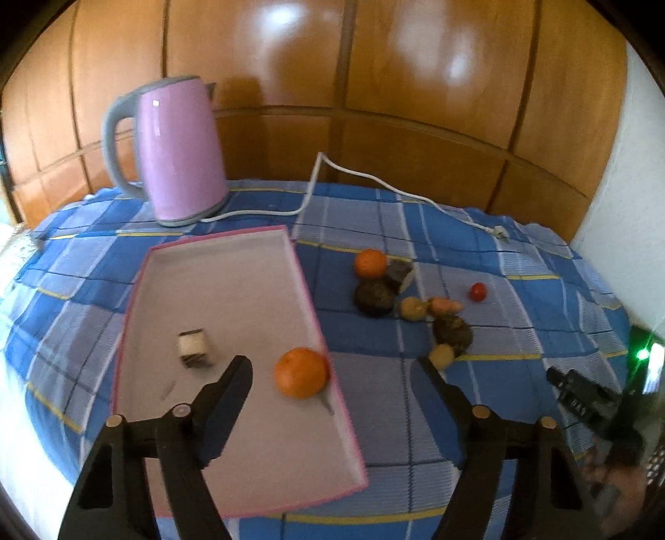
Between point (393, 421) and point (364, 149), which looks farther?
point (364, 149)

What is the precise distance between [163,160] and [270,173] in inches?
9.79

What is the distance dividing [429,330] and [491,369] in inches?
3.43

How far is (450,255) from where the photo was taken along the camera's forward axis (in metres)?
0.367

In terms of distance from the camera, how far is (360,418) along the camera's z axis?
0.188 meters

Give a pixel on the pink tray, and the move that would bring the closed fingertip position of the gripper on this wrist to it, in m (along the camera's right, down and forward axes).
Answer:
[233, 477], offset (-0.071, 0.104, 0.010)

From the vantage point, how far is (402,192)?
0.452 meters

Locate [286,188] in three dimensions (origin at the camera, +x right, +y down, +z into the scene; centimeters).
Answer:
(-8.2, -18.9, 44.9)

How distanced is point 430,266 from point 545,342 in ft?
0.692

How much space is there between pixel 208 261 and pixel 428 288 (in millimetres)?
282

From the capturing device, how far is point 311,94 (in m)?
0.370

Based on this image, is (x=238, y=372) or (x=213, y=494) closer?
(x=238, y=372)

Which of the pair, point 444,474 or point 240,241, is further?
point 240,241

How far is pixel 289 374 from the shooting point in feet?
0.575

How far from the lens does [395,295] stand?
0.960 feet

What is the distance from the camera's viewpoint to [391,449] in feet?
0.553

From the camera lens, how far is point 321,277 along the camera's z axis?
11.82 inches

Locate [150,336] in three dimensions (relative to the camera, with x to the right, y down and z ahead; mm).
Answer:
(-185, 49, 213)
